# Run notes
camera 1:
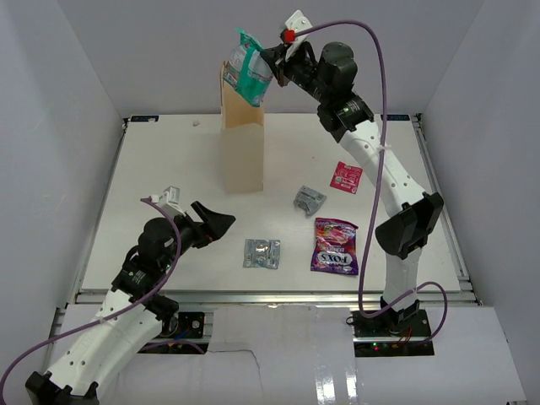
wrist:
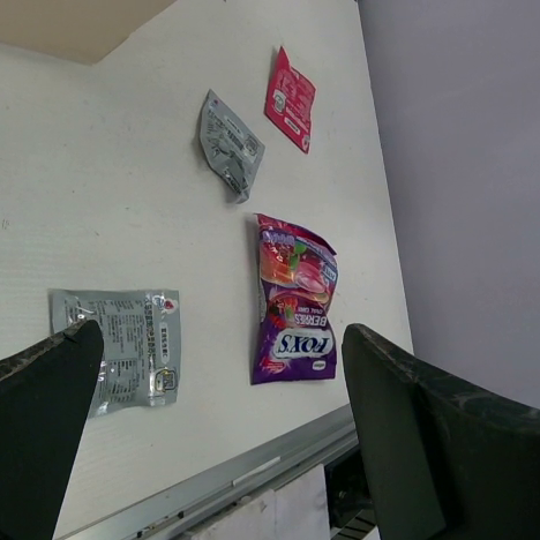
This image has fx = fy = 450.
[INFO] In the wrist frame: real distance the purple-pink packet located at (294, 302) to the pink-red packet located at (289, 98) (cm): 27.2
